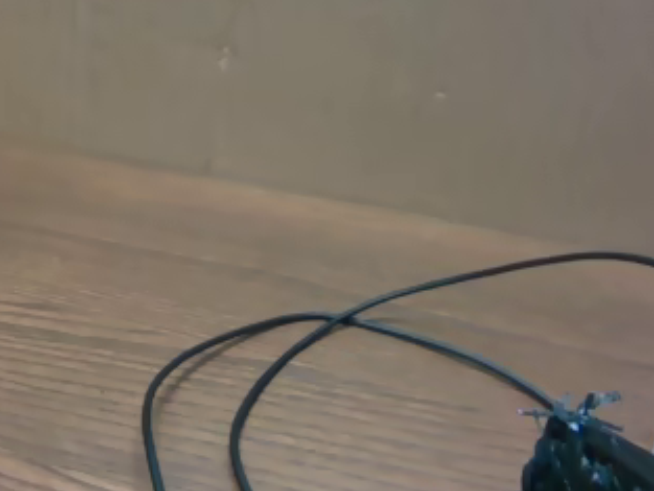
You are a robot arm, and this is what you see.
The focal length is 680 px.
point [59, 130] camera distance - 65.0cm.
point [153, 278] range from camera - 47.3cm.
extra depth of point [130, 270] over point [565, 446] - 37.9cm.
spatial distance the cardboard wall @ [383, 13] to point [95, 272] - 31.9cm.
